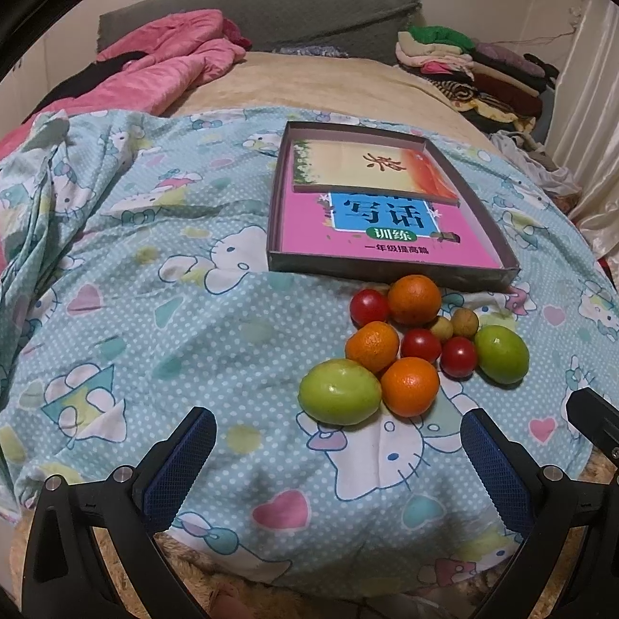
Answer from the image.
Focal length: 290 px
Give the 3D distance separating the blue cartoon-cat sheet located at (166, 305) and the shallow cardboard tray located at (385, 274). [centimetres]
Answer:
16.9 cm
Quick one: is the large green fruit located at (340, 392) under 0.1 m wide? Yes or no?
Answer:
Yes
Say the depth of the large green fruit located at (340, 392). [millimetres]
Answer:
165 mm
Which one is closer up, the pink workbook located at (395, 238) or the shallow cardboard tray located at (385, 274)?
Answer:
The shallow cardboard tray
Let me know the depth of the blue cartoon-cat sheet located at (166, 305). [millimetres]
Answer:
194 mm
